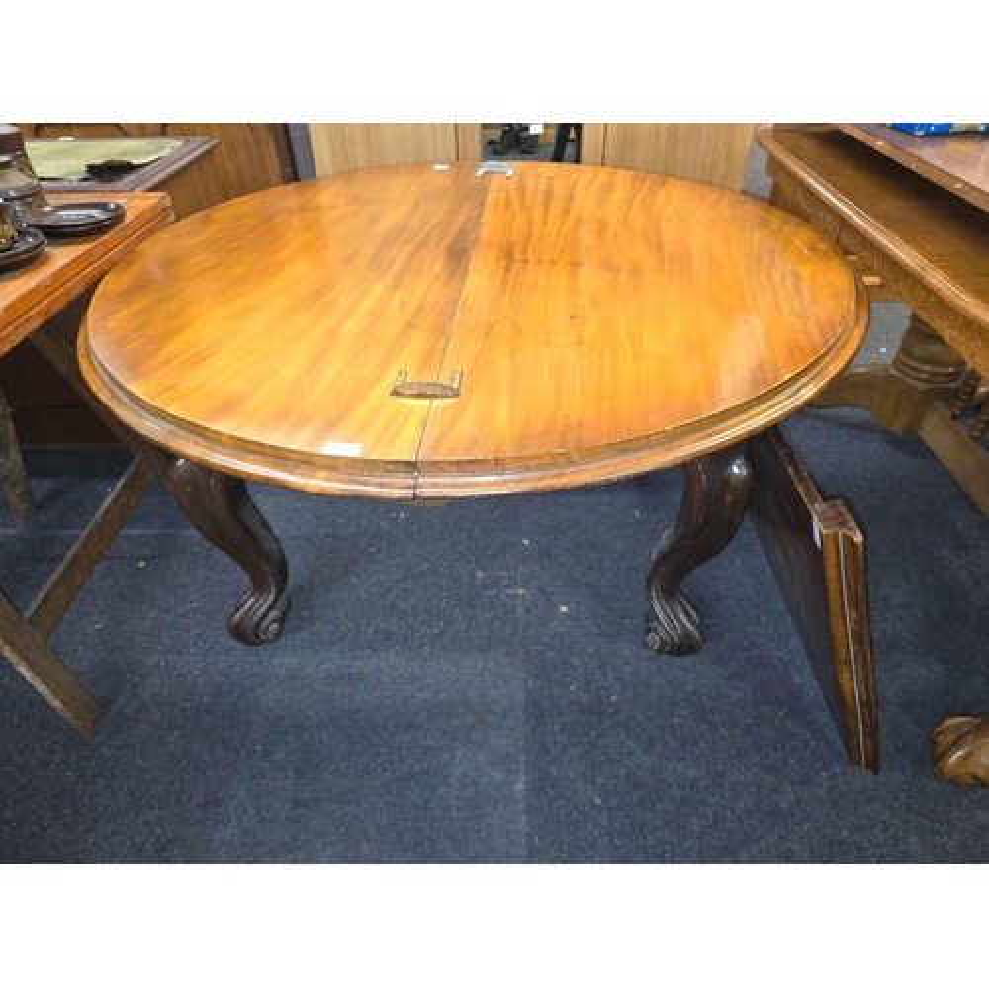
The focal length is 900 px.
- If you stretched a string from the wooden cabinet at <673, 149> straight to the brass table latch at <428, 386>, how long would it be (cm)?
- 181 centimetres
- Estimate the camera's range to the wooden cabinet at <673, 149>. Measure in cm.
- 274 centimetres
- Tell me the distance between the camera and the brass table latch at <428, 386>. Measure in cm.
- 130 centimetres
- Along its longest axis, how long is the brass table latch at <428, 386> (cm)?
- 10 centimetres
